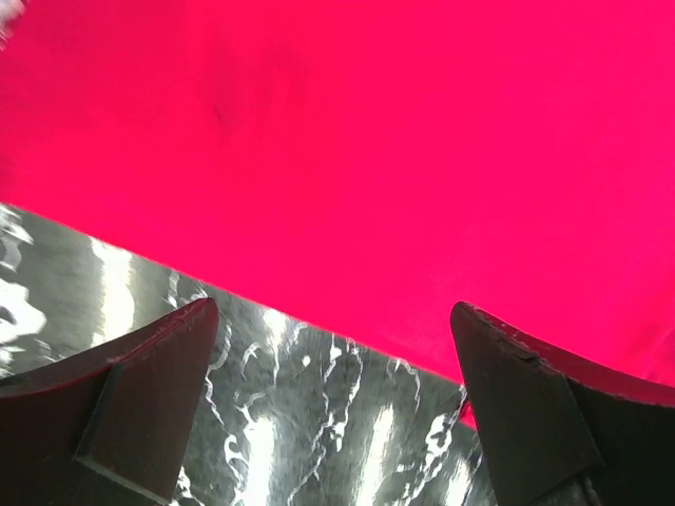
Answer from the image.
what depth is the spot at pixel 558,192 at
(Unit: cm) No need to be exact. Say it as you would aloud.
=> twenty-nine centimetres
The spot at pixel 115,217: more than 10 centimetres from the lens or not?
=> yes
distance camera the spot at pixel 578,366
(Unit: cm) No need to be exact. Say it as you would aloud.
=> nine centimetres
Compare the spot at pixel 548,155 with the spot at pixel 330,73: which one is closer to the camera?
=> the spot at pixel 330,73
Estimate how far the spot at pixel 578,366 lies from the spot at pixel 548,155 in the physical scene. (Unit: cm) No need to be exact. Say it as you would aloud.
=> twenty-three centimetres
